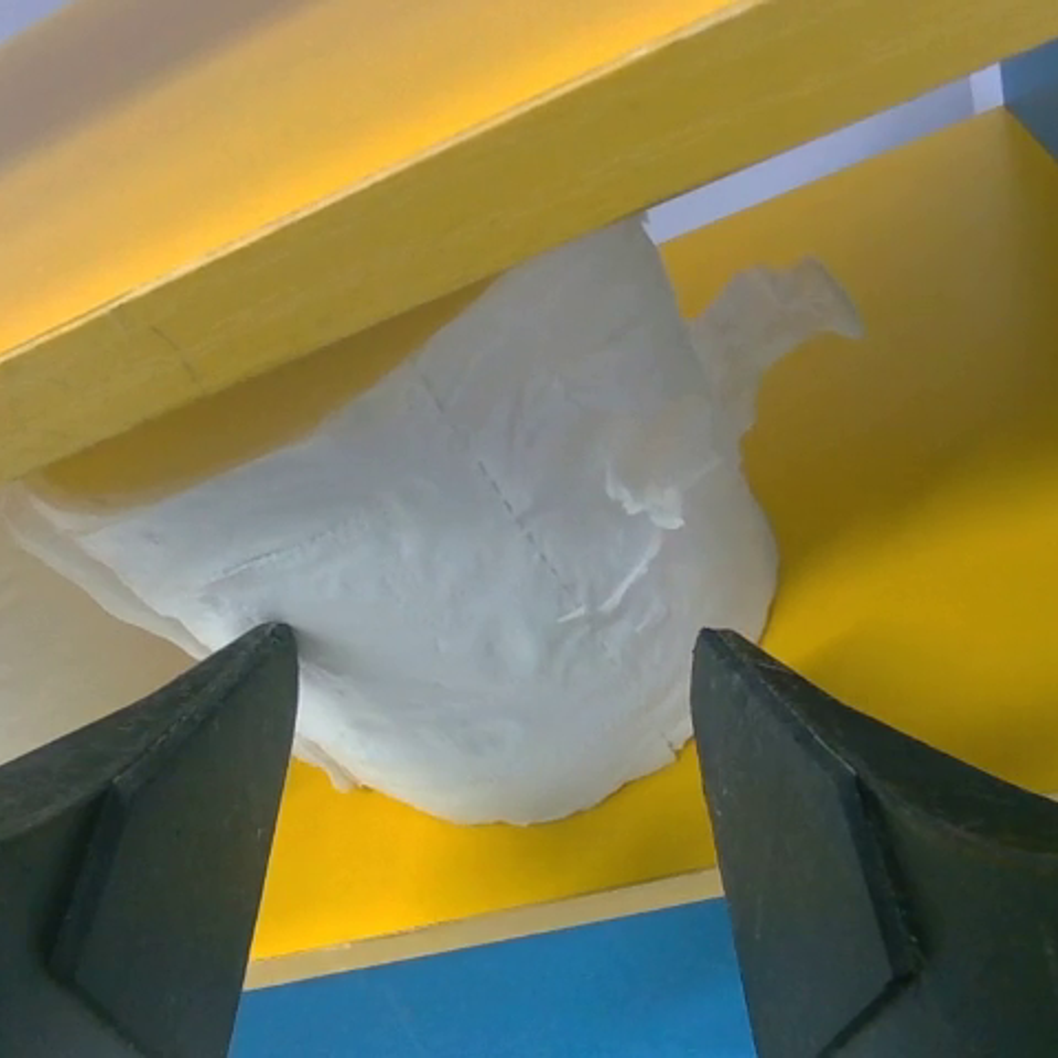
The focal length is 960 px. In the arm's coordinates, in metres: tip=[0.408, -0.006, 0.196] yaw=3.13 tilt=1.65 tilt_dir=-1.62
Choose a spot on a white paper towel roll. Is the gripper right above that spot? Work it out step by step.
White paper towel roll: pixel (512, 530)
Going straight down, the gripper lands at: (493, 644)
Gap right in the image ≈ 0.010 m
Gap up in the image ≈ 0.008 m
Image right, in the arm's axes = (cos(yaw), sin(yaw)) = (cos(3.13), sin(3.13)) = (-1.000, 0.012)
Image up, in the arm's axes = (-sin(yaw), cos(yaw)) = (-0.012, -1.000)
Move = gap right · image right + gap up · image up = 0.010 · (-1.000, 0.012) + 0.008 · (-0.012, -1.000) = (-0.010, -0.008) m
Goal = tip + move = (0.408, -0.006) + (-0.010, -0.008) = (0.398, -0.014) m
Distance to move = √((-0.010)² + (-0.008)²) = 0.013 m
Lined up (within 0.02 m)? 0.013 < 0.02, so yes
